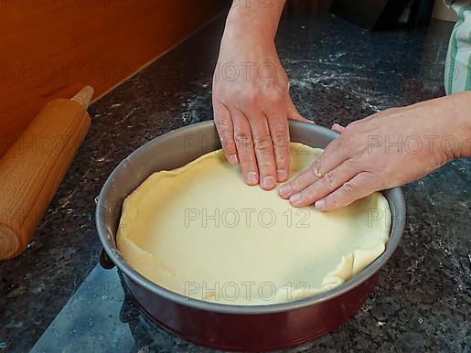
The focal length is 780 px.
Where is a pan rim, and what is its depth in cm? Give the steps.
Position in the image: (238, 307)
Opposite edges: (98, 233), (394, 250)
Size in the image = √((394 - 98)² + (250 - 233)²) = 296 px
Real size ≈ 24.1 cm
Depth = focal length · real size / size in the image = 780 · 24.1 / 296 = 63.5 cm
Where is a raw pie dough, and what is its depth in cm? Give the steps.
Position in the image: (245, 235)
Opposite edges: (119, 226), (384, 246)
Size in the image = √((384 - 119)² + (246 - 226)²) = 266 px
Real size ≈ 25.3 cm
Depth = focal length · real size / size in the image = 780 · 25.3 / 266 = 74.2 cm
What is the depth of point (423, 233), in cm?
81.5
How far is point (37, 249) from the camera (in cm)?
77.8
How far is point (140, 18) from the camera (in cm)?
107.4
